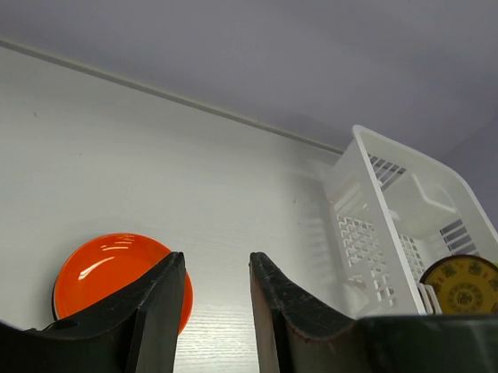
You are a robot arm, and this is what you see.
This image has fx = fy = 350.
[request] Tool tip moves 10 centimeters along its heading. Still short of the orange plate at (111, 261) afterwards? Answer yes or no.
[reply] Yes.
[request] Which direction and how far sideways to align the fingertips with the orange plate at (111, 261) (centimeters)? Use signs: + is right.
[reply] -13.9
